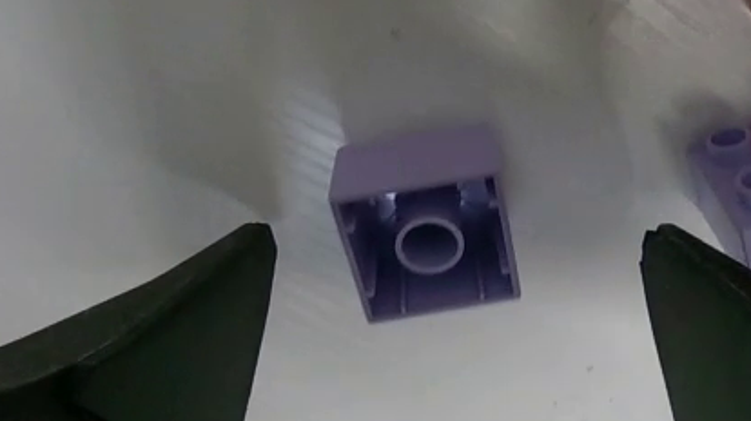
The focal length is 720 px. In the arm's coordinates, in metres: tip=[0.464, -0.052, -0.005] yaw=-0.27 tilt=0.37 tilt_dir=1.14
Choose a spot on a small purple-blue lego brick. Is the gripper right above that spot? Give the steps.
Small purple-blue lego brick: pixel (421, 215)
Where the gripper would land: (455, 241)
Offset right in the image ≈ -0.006 m
Offset up in the image ≈ 0.012 m
Image right, in the arm's axes = (cos(yaw), sin(yaw)) = (cos(-0.27), sin(-0.27)) = (0.964, -0.267)
Image up, in the arm's axes = (-sin(yaw), cos(yaw)) = (0.267, 0.964)
Move = offset right × image right + offset up × image up = -0.006 × (0.964, -0.267) + 0.012 × (0.267, 0.964) = (-0.003, 0.013) m
New position = tip + move = (0.464, -0.052) + (-0.003, 0.013) = (0.461, -0.039) m
Length of the move = √((-0.003)² + 0.013²) = 0.013 m
Lined up (within 0.02 m)? 0.013 < 0.02, so yes
